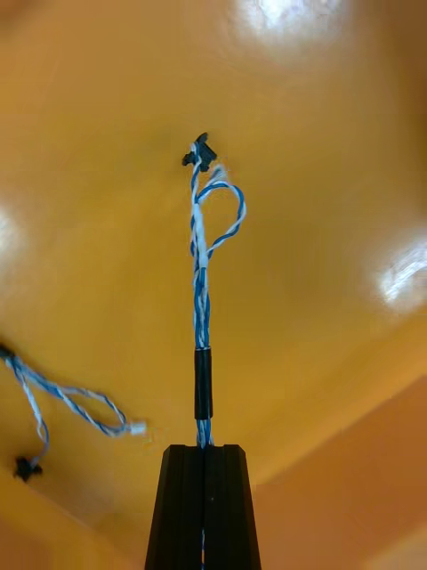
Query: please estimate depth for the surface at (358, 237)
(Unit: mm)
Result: 178 mm
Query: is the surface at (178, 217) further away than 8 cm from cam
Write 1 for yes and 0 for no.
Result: 1
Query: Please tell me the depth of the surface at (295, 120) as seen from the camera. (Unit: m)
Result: 0.153 m
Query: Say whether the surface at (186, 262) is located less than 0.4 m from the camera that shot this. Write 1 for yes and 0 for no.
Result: 1
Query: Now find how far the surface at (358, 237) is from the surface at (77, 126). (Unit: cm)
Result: 14.0 cm
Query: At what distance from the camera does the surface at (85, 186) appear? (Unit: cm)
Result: 14.7 cm
